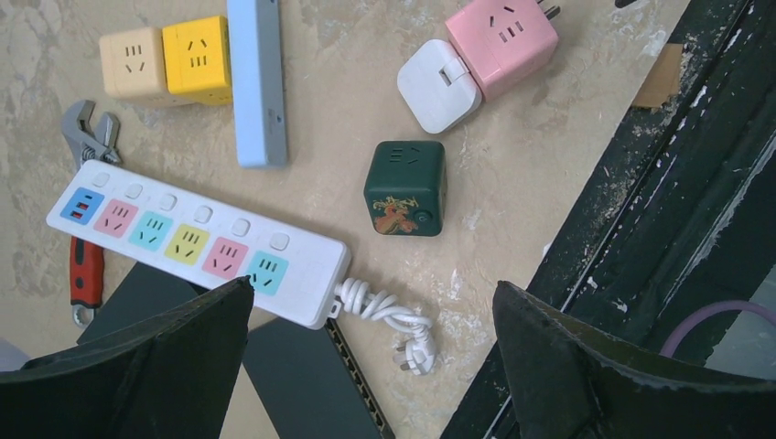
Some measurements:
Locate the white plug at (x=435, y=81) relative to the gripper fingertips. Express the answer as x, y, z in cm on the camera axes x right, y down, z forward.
(4.1, -13.8, 16.8)
